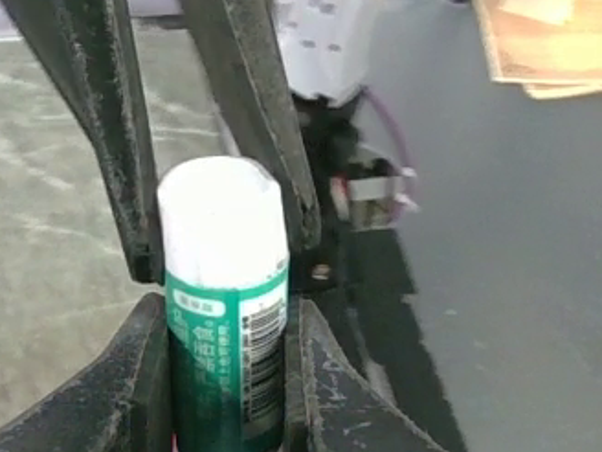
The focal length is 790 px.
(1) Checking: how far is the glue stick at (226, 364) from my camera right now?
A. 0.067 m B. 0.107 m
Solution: B
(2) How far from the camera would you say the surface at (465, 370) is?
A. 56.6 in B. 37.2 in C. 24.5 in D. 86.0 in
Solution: C
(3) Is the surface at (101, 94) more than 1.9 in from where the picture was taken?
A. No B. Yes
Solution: B
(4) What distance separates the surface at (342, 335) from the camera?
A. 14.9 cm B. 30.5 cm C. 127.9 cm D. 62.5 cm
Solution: D
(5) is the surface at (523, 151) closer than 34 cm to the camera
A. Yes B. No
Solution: B
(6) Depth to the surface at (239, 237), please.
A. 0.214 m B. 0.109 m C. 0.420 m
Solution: B
